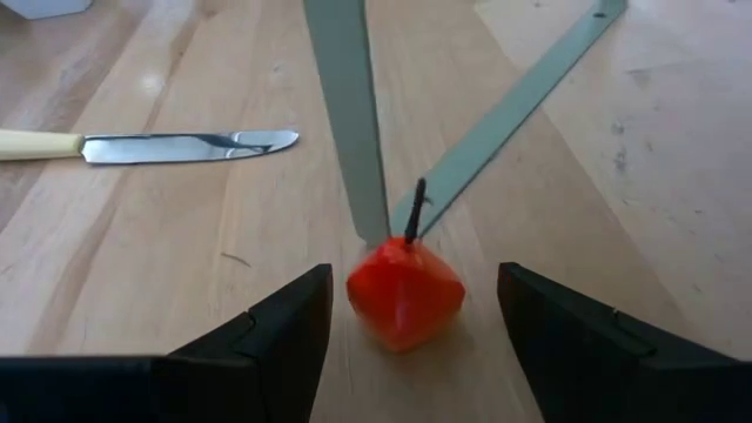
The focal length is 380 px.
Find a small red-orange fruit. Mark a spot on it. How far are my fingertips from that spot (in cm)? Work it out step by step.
Where the fingertips would meet: pixel (414, 278), depth: about 10.9 cm
Small red-orange fruit: pixel (404, 291), depth: about 9.0 cm
Ahead = object depth - fingertip depth = 9.0 - 10.9 = -1.9 cm
Right of the fingertips: about -0.4 cm
Down from the fingertips: about 0.0 cm
Distance = sqrt(ahead^2 + right^2 + down^2) = sqrt((-1.9)^2 + (-0.4)^2 + 0.0^2) = 1.9 cm
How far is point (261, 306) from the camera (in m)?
0.077
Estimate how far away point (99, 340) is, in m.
0.120
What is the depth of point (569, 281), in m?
0.116
